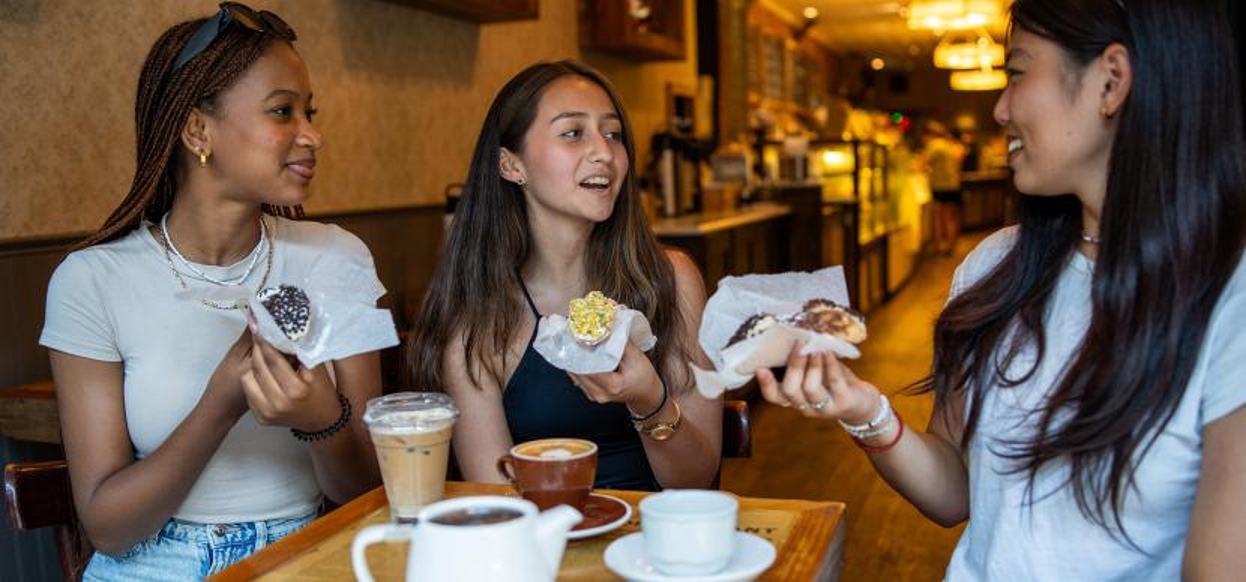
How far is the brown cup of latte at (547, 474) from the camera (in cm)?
120.4
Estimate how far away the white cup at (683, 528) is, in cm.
99.4
